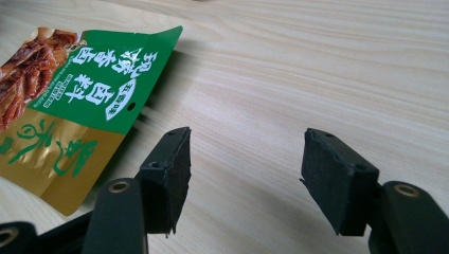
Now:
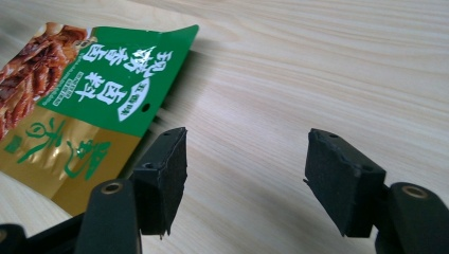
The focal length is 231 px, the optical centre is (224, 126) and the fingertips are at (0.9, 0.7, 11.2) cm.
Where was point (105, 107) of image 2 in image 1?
[93, 108]
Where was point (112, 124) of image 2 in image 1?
[100, 123]
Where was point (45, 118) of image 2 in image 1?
[35, 119]
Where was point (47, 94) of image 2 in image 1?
[37, 97]
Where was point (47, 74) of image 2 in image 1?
[38, 77]
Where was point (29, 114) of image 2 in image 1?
[20, 116]
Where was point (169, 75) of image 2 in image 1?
[154, 75]
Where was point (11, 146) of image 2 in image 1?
[2, 147]
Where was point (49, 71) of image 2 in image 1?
[40, 74]
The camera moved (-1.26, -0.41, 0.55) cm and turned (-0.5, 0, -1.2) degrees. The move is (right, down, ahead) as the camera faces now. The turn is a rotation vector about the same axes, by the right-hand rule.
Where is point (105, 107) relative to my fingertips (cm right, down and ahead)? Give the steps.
Same point in image 1: (93, 108)
Lens distortion: small
Corrected for the turn = (93, 108) rotated by (0.5, 0, 1.2) degrees = (93, 103)
Disparity in x = 93 − 105 = -12 px
Pixels from centre = 93 − 224 = -131 px
Depth = (focal length × move right − pixels from centre × move ahead) ÷ disparity = (231 × (-1.26) − (-131) × 0.55) ÷ (-12) = (-291.06 − (-72.05)) ÷ (-12) = -219.01 ÷ (-12) = 18.3 cm
Right of the camera = (x − centre x) × depth ÷ focal length = (105 − 224) × 18.3 ÷ 231 = -9.4 cm
Down from the camera = (y − centre y) × depth ÷ focal length = (107 − 126) × 18.3 ÷ 231 = -1.5 cm
Offset = (right, down, depth) − fingertips = (-9.4, -1.5, 18.3) − (0.9, 0.7, 11.2) = (-10.3, -2.2, 7.1) cm
Would closing now pinch that exact spot? no
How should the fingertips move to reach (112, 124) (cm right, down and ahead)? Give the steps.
Same point in image 1: (100, 123)
Lens distortion: small, but the point shifts too little to triangulate reliably
Depth ≈ 17.2 cm
Right of the camera = (x − centre x) × depth ÷ focal length = (112 − 224) × 17.2 ÷ 231 = -8.3 cm
Down from the camera = (y − centre y) × depth ÷ focal length = (124 − 126) × 17.2 ÷ 231 = -0.1 cm
Offset = (right, down, depth) − fingertips = (-8.3, -0.1, 17.2) − (0.9, 0.7, 11.2) = (-9.2, -0.8, 6.0) cm
Would closing now pinch that exact spot? no
